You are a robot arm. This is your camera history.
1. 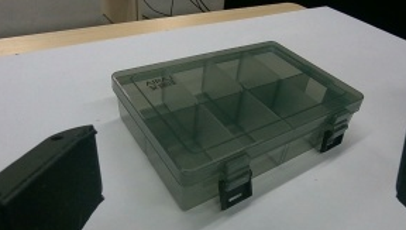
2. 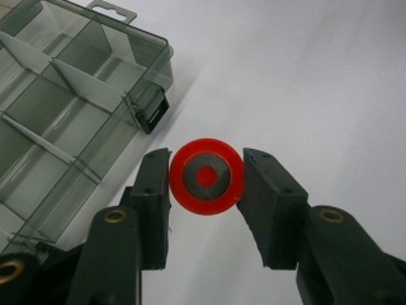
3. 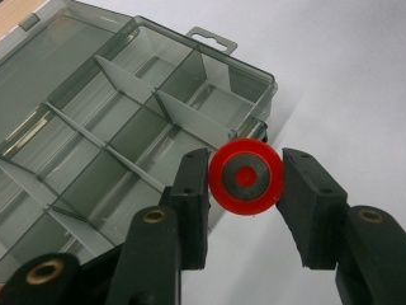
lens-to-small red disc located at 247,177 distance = 9 cm
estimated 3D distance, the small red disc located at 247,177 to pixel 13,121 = 25 cm
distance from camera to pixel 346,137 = 19 cm
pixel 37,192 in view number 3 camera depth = 18 cm
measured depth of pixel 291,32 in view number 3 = 24 cm
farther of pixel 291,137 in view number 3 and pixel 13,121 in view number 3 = pixel 13,121 in view number 3
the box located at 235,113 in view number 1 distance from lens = 29 cm
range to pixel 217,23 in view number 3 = 27 cm
